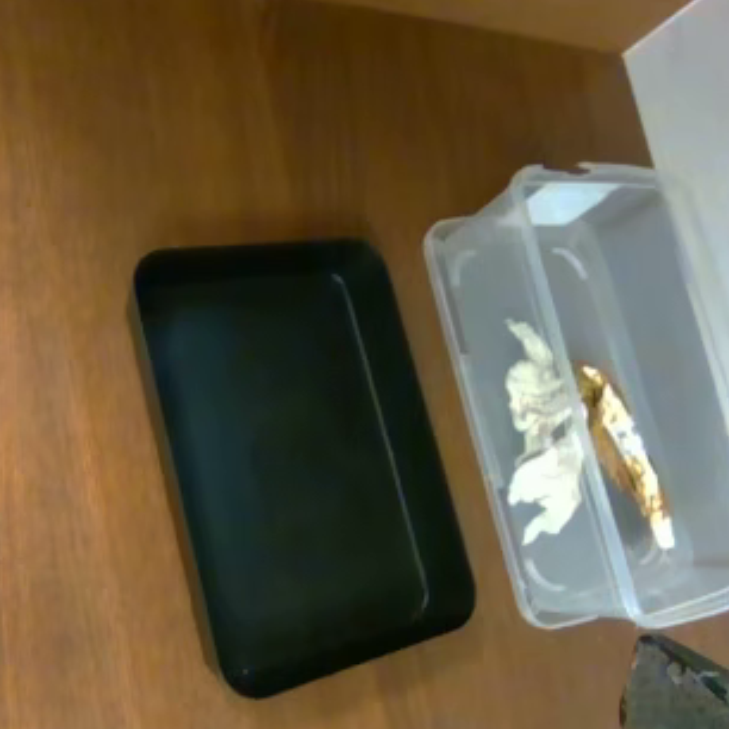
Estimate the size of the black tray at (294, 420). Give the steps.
Physical span ~ 28.0 cm
Edge pixels: (242, 249), (355, 662)
Apparent span = sqrt((355 - 242)**2 + (662 - 249)**2) = 428 px
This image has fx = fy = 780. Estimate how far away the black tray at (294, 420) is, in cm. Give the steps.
Depth = focal length * physical span / apparent span = 780 * 28.0 / 428 = 51.0 cm
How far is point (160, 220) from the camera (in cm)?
51.7
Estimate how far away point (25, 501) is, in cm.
43.8
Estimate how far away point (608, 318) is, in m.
0.668
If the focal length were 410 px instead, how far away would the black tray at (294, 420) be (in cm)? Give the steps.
Depth = focal length * physical span / apparent span = 410 * 28.0 / 428 = 26.8 cm
